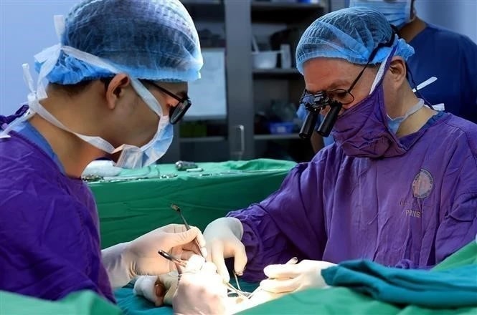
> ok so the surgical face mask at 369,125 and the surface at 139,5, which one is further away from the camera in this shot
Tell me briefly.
The surgical face mask at 369,125.
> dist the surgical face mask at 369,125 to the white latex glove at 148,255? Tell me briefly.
Close to 0.53 m.
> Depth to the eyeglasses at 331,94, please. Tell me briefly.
I'd say 1.81 m.
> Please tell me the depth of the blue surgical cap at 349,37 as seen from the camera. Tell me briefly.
Looks like 1.77 m.
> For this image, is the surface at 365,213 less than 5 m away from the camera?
yes
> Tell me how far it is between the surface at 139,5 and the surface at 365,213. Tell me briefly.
The distance is about 0.68 m.
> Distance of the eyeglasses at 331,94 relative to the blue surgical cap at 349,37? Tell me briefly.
Around 0.12 m.
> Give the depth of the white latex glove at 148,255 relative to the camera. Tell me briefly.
About 1.75 m from the camera.
